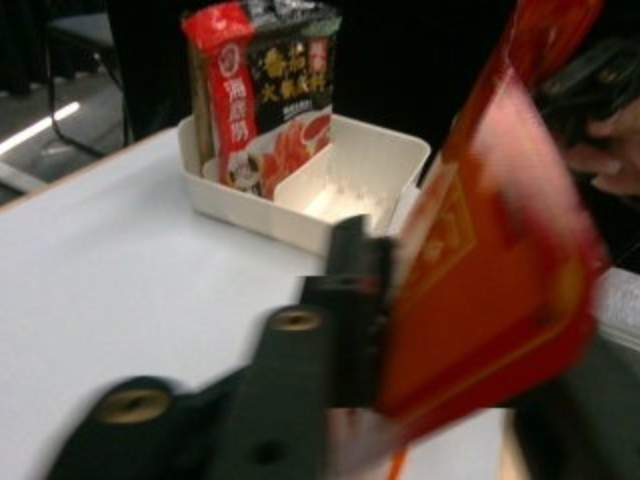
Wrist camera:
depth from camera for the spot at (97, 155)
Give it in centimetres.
181.0 centimetres
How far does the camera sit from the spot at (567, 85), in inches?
6.8 inches
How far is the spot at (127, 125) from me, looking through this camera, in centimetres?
155.7 centimetres
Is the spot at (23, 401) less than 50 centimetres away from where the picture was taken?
yes
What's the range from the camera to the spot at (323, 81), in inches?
17.9 inches
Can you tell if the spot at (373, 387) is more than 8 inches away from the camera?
no
